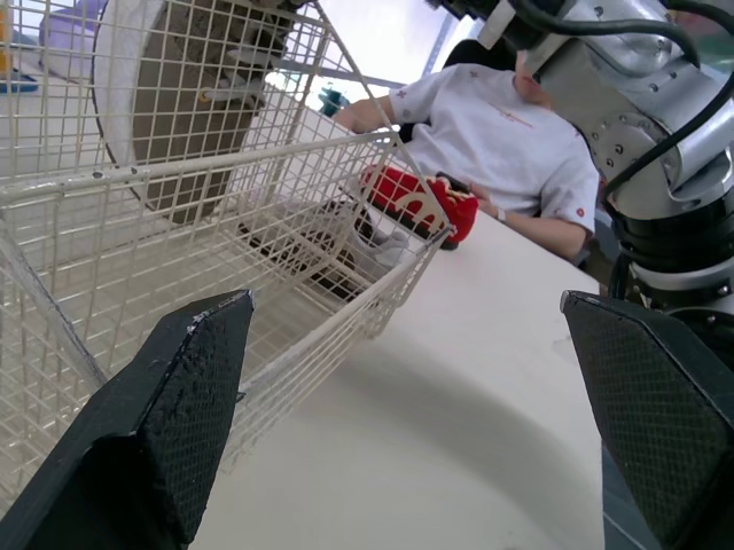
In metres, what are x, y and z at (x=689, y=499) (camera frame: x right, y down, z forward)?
(0.045, 0.032, 0.063)

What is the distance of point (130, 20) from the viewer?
23.0 centimetres

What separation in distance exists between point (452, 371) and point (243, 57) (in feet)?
0.92

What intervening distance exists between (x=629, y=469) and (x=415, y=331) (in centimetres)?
32.8

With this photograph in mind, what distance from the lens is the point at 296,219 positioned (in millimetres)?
383

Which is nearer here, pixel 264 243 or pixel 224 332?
pixel 224 332

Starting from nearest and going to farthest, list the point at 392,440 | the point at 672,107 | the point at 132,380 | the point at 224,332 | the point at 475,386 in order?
the point at 132,380, the point at 224,332, the point at 672,107, the point at 392,440, the point at 475,386

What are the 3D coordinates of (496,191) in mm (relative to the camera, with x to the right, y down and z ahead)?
(296, -191, 1056)

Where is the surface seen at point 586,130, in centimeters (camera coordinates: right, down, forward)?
(12.4, -8.2, 25.7)

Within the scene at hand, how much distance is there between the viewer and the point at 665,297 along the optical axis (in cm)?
28.1

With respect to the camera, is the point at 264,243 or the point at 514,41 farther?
the point at 264,243

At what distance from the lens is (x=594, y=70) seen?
232 mm

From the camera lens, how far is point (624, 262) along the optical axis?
12.03 inches

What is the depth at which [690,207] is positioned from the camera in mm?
241

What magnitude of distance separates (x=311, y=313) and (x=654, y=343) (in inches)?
12.08

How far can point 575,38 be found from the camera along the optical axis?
227 mm

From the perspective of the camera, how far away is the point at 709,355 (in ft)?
0.22

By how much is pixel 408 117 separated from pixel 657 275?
1.00 meters

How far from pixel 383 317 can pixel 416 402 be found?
0.230ft

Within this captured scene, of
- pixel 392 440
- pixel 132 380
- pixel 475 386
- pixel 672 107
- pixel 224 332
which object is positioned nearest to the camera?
pixel 132 380

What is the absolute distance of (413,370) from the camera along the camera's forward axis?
1.182 ft

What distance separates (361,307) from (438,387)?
0.17 metres
